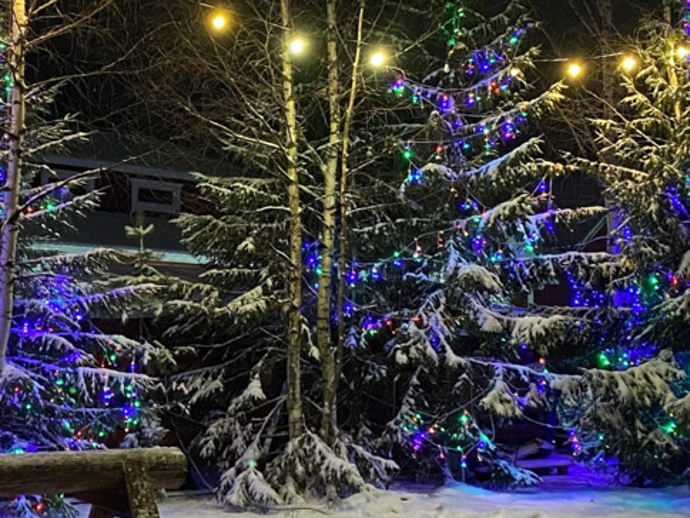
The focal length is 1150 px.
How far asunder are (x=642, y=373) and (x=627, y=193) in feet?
8.63

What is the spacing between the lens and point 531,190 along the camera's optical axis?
1659 cm

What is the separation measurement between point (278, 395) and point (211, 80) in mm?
4141

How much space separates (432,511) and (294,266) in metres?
3.15

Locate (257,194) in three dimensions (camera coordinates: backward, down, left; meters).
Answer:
(-14.44, -0.80, 1.10)

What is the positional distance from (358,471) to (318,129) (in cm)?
491

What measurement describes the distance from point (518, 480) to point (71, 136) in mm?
7893

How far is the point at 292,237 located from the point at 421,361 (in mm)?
2762

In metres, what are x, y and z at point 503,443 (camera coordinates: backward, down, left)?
(-20.52, 3.13, -2.64)

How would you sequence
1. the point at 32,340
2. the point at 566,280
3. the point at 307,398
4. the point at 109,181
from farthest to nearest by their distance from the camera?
the point at 109,181, the point at 566,280, the point at 307,398, the point at 32,340

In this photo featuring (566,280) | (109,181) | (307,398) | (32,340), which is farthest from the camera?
(109,181)

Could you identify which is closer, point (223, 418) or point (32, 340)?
point (32, 340)

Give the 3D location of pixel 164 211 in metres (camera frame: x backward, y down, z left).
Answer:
(-24.79, -1.02, 3.91)

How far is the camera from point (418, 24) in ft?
57.3

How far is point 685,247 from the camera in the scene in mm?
16097

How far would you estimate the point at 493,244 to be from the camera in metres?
15.8

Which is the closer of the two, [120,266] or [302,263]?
[302,263]

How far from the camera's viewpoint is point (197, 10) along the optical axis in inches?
567

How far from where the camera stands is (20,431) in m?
11.6

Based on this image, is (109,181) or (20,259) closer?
(20,259)

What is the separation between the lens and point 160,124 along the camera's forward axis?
60.5 ft

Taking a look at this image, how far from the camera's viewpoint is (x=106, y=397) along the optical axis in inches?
491

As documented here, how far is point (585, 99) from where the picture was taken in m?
19.6
